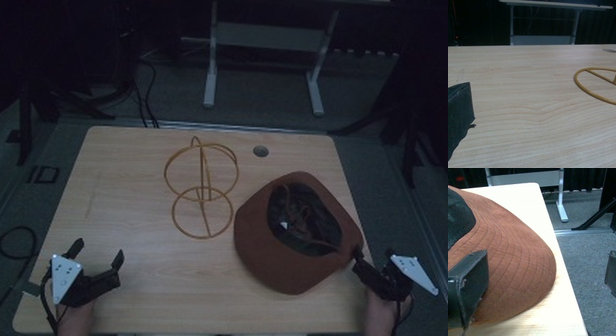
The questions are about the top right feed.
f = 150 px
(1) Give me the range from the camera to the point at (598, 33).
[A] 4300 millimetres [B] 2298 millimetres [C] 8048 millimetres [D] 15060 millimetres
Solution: [B]
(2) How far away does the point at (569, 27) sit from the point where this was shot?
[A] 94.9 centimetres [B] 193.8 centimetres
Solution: [B]
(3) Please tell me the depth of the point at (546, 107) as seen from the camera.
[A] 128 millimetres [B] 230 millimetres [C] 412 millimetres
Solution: [B]
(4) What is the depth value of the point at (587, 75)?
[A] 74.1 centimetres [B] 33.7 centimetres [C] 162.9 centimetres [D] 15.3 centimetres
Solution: [B]
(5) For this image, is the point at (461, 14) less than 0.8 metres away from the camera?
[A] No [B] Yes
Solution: [A]
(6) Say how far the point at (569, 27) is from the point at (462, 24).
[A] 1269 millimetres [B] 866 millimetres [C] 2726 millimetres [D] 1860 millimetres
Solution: [A]
